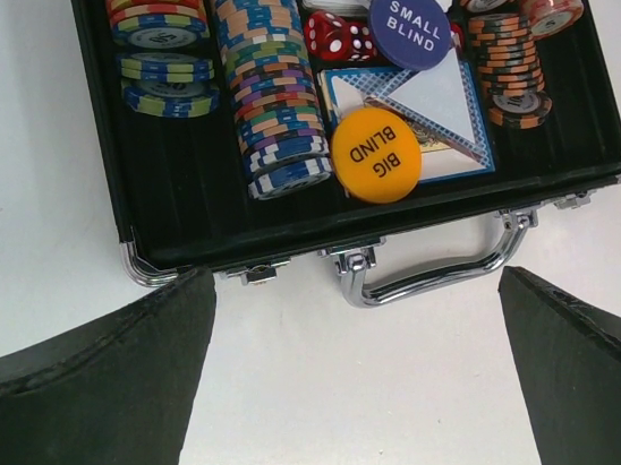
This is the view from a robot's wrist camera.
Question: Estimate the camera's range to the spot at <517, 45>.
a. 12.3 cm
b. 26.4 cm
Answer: b.

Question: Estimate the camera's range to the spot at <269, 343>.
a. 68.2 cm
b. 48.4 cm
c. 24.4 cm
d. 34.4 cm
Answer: c.

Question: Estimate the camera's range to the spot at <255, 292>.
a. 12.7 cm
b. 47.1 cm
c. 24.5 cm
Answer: c.

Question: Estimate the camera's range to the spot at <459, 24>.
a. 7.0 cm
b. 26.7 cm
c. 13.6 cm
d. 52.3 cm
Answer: b.

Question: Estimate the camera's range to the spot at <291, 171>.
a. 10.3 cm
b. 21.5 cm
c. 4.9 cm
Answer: b.

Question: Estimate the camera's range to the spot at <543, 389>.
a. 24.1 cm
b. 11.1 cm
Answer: b.

